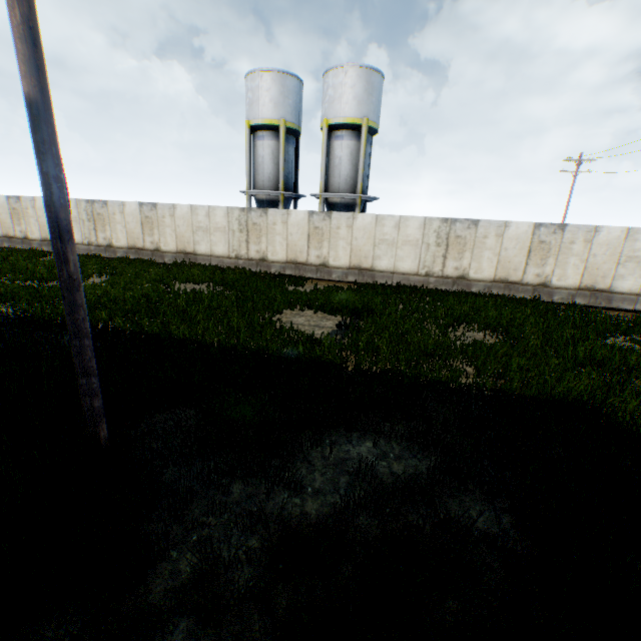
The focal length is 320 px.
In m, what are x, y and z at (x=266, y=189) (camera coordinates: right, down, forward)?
(-3.99, -9.74, 23.89)

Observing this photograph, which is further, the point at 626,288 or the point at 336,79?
the point at 336,79

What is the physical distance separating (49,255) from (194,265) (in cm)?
1165

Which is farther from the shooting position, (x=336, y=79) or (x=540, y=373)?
(x=336, y=79)

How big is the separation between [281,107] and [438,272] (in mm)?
15913

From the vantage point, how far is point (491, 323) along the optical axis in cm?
1110

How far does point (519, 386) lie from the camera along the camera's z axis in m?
6.63

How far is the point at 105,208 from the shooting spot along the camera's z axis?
814 inches

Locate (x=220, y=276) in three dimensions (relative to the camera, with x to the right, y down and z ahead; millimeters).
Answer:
(-5150, -2251, 16562)

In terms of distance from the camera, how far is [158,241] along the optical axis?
2036 cm

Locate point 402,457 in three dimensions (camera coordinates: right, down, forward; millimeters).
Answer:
(1232, 2063, 4836)

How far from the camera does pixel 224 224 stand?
18.9 meters

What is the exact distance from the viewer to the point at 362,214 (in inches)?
661

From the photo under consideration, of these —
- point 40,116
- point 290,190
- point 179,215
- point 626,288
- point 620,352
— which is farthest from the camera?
point 290,190

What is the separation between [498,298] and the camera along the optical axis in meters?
13.9

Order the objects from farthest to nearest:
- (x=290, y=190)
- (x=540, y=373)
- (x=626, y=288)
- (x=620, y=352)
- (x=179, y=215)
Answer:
(x=290, y=190)
(x=179, y=215)
(x=626, y=288)
(x=620, y=352)
(x=540, y=373)

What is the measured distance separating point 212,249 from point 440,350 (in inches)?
617

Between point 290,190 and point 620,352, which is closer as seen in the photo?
point 620,352

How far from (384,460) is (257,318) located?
667 centimetres

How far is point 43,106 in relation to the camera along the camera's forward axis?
3117mm

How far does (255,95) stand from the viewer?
21.9 meters

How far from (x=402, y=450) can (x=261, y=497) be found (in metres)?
2.24

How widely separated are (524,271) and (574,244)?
7.44 ft
